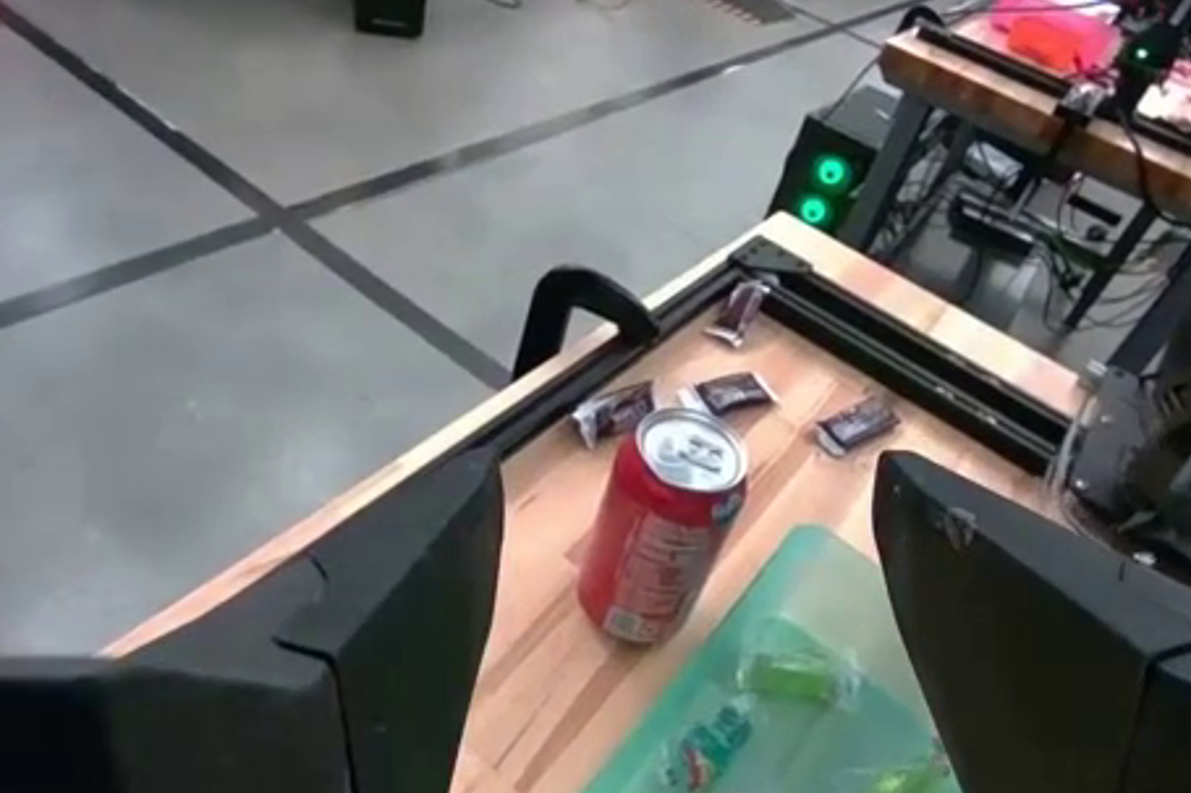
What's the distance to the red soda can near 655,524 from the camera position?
39.3 cm

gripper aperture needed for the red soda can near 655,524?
6.2 cm

